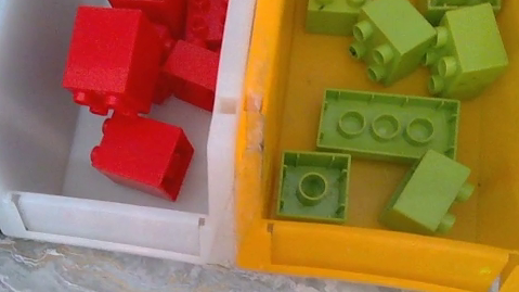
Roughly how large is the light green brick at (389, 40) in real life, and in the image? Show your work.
True size: about 4.0 cm
Endpoints: (361, 9), (415, 68)
Size in pixels = sqrt((415 - 361)^2 + (68 - 9)^2) = 80 px
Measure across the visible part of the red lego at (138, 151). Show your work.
True size: about 4.6 cm
Endpoints: (102, 140), (188, 168)
Size in pixels = sqrt((188 - 102)^2 + (168 - 140)^2) = 90 px
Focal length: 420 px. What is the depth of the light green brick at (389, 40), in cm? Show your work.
Distance = focal length * true size / size in pixels = 420 * 4.0 / 80 = 21.0 cm
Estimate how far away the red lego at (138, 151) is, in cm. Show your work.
Distance = focal length * true size / size in pixels = 420 * 4.6 / 90 = 21.5 cm
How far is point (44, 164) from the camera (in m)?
0.223
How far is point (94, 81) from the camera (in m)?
0.186
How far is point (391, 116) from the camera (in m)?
0.206
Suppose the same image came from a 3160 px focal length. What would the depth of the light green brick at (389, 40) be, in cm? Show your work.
Distance = focal length * true size / size in pixels = 3160 * 4.0 / 80 = 158.0 cm
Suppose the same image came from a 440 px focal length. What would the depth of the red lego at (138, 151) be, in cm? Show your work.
Distance = focal length * true size / size in pixels = 440 * 4.6 / 90 = 22.5 cm
